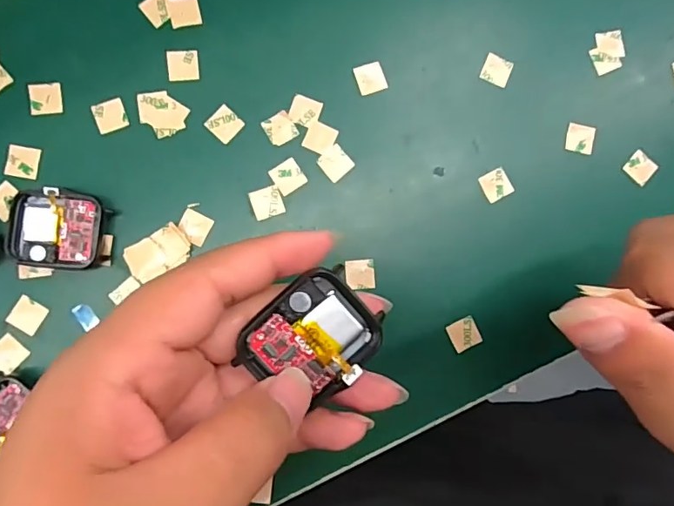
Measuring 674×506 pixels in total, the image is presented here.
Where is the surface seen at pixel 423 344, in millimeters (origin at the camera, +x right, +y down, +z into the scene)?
(46, 49, 262)

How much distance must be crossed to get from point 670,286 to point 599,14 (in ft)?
0.633

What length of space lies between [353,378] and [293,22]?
0.194 meters

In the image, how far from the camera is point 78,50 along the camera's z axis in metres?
0.255

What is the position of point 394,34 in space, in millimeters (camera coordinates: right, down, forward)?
(31, -119, 265)

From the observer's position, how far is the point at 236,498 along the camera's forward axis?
122 mm

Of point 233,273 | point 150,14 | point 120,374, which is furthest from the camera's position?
point 150,14

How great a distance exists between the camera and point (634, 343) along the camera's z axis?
0.438 feet

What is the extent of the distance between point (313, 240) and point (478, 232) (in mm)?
129

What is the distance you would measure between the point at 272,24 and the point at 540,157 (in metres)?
0.163

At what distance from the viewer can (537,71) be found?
0.270m

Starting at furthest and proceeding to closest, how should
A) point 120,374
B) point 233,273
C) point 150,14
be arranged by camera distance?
1. point 150,14
2. point 233,273
3. point 120,374

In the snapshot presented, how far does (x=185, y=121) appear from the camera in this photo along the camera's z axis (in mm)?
257

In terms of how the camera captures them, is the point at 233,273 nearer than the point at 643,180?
Yes

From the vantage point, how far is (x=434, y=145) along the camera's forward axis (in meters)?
0.265

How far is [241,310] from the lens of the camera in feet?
0.556

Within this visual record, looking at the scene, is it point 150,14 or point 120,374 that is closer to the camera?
point 120,374

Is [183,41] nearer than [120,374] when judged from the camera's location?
No

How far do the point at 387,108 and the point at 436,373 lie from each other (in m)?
0.145

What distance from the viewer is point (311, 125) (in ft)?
0.853

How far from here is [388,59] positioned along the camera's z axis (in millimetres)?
264

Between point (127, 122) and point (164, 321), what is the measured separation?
15.6cm

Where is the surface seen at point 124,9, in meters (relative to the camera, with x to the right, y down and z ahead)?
(-0.110, -0.127, 0.256)
